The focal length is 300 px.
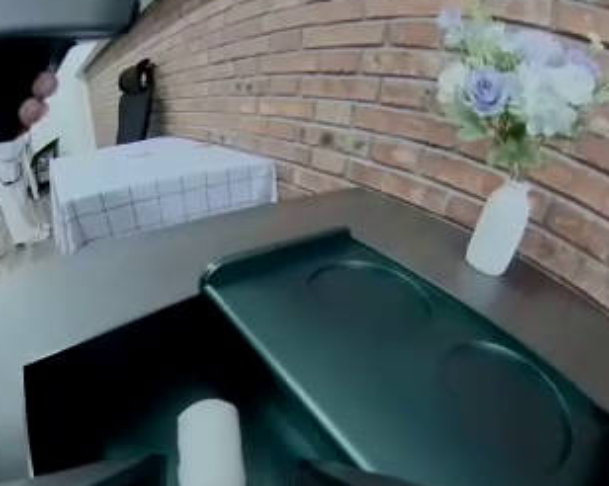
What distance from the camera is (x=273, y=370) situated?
128 millimetres

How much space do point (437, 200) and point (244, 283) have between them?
506mm

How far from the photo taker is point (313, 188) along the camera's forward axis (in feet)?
2.655

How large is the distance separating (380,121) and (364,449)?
25.31 inches

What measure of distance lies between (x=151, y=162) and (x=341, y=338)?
2.890ft

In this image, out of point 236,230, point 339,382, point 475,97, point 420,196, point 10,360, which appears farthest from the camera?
point 420,196

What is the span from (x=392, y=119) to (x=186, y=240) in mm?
474

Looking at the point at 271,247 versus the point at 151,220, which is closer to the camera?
the point at 271,247

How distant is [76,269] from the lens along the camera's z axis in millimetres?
295

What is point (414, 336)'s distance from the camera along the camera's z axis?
16.1 cm

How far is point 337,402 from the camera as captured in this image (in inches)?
4.59

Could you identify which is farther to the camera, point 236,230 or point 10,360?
point 236,230

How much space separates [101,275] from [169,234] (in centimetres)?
12.4

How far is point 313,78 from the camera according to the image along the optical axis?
724 mm

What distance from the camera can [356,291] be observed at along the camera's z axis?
19.5cm

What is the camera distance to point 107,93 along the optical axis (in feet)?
7.069

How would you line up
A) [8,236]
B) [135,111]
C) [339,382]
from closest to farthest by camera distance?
1. [339,382]
2. [135,111]
3. [8,236]

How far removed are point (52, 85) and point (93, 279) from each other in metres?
0.245

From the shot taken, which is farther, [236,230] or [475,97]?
[236,230]

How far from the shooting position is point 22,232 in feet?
5.584

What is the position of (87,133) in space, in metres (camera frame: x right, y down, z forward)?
(-2.609, -1.532, 3.121)

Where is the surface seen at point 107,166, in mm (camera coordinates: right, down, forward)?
(-584, -261, 792)

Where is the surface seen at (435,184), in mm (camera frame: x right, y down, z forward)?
(250, -114, 579)
